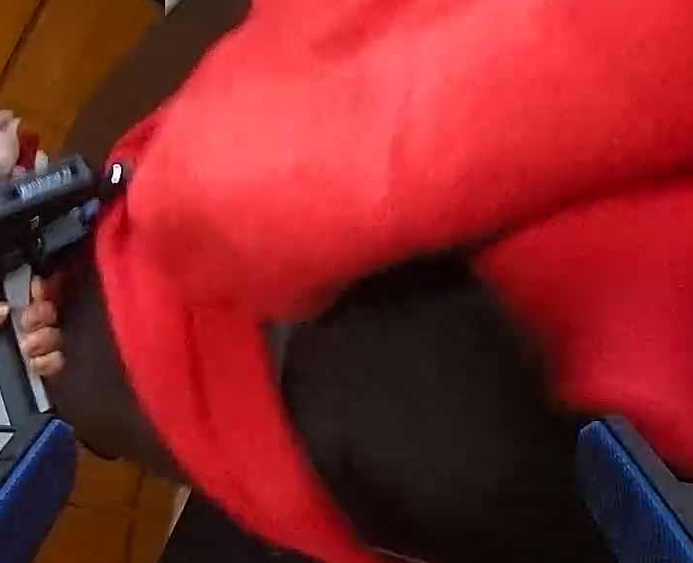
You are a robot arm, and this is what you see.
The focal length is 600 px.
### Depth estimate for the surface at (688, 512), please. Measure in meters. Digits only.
0.076

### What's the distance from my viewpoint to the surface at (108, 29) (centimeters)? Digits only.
127.3

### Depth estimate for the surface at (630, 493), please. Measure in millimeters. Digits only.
89

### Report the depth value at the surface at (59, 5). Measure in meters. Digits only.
1.200

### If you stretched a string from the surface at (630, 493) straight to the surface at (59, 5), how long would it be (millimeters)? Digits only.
1493

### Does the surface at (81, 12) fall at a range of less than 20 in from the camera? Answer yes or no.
no

